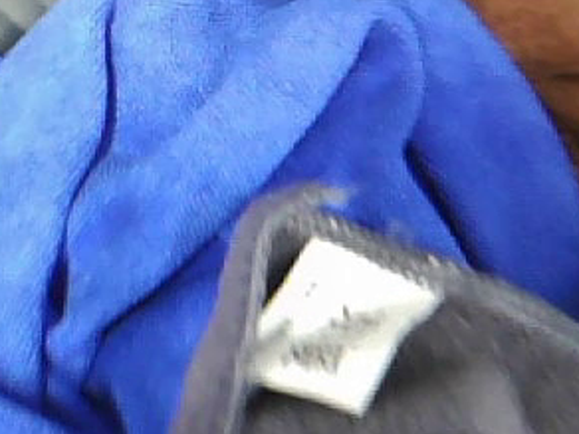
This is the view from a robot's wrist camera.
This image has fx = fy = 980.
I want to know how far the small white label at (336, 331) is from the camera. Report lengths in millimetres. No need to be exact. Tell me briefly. 171 mm, roughly.
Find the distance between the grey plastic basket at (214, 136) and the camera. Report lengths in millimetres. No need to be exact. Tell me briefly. I can't tell, because I don't see any grey plastic basket.
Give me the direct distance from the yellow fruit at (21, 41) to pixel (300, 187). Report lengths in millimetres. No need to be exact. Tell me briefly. I don't see a yellow fruit.
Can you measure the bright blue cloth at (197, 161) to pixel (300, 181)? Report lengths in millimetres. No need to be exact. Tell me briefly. 21 mm or so.
